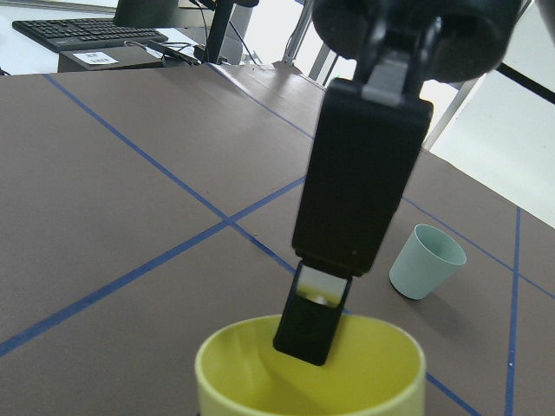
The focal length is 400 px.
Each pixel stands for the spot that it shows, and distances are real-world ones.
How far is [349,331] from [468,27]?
121 mm

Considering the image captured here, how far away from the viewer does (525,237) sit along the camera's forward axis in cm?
92.7

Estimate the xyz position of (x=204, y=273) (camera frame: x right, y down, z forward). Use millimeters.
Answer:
(-81, 70, 443)

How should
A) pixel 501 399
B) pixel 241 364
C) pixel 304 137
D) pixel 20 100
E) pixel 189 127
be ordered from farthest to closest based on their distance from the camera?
pixel 304 137 > pixel 189 127 > pixel 20 100 > pixel 501 399 > pixel 241 364

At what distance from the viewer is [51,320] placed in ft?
1.10

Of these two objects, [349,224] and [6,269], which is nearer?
[349,224]

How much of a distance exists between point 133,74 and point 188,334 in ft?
1.87

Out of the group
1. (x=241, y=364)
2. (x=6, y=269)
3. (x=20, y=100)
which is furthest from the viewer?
(x=20, y=100)

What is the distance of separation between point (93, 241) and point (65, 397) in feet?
0.55

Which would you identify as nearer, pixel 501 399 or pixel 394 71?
pixel 394 71

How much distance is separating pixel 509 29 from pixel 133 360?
0.34 m

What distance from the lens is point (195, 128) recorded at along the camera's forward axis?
2.282 ft

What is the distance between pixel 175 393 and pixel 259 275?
17.5 centimetres

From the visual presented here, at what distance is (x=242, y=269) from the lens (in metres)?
0.47

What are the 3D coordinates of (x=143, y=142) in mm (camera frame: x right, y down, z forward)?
(-199, -100, 598)

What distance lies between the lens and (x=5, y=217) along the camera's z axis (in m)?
0.40

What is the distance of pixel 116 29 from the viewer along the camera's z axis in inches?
42.56

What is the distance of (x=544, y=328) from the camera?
640 mm

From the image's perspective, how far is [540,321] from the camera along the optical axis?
654 mm

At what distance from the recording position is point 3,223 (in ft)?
1.28

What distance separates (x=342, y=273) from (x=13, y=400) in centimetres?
26.5

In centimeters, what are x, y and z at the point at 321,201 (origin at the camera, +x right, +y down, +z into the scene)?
(1.5, -0.3, 13.9)
